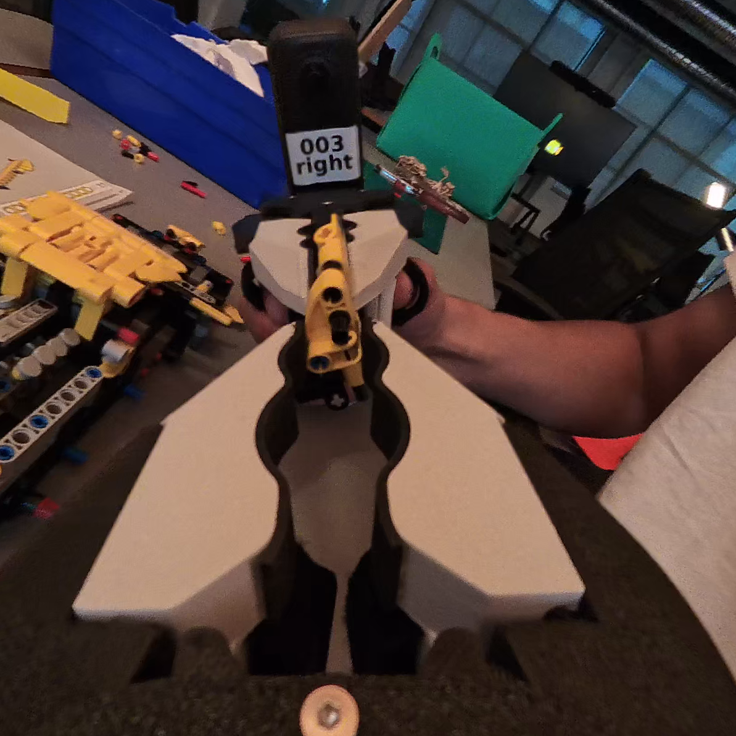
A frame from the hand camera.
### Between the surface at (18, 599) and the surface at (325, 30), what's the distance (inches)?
10.2 inches

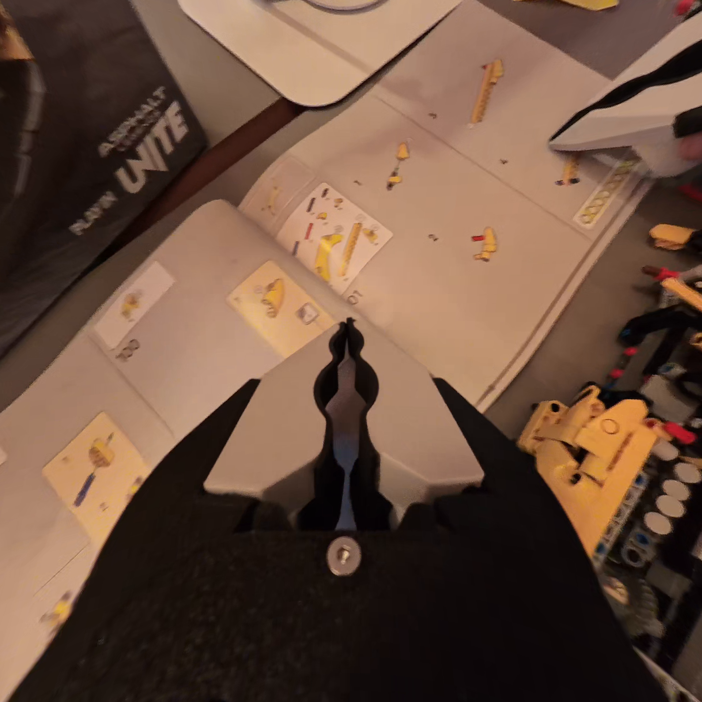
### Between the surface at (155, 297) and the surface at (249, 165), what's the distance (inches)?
4.4 inches

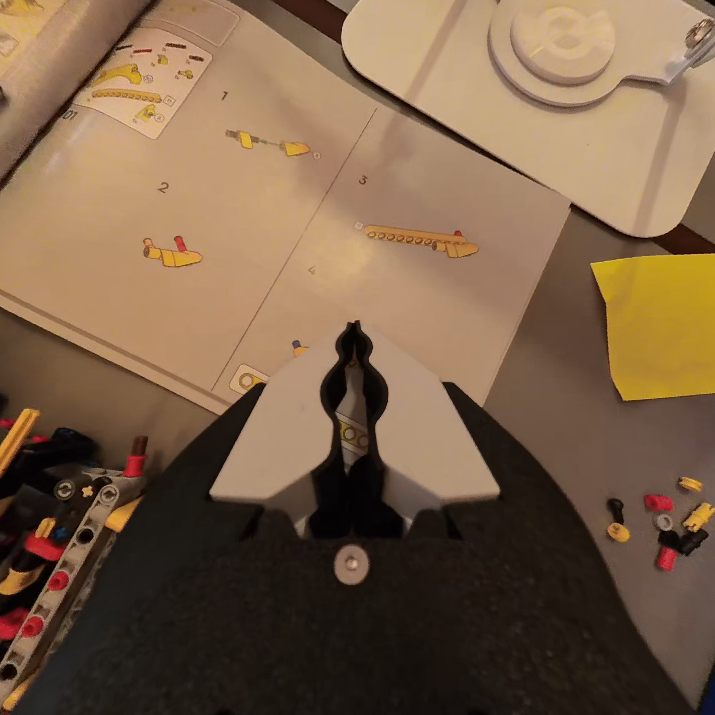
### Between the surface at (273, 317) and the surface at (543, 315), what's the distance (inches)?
5.7 inches

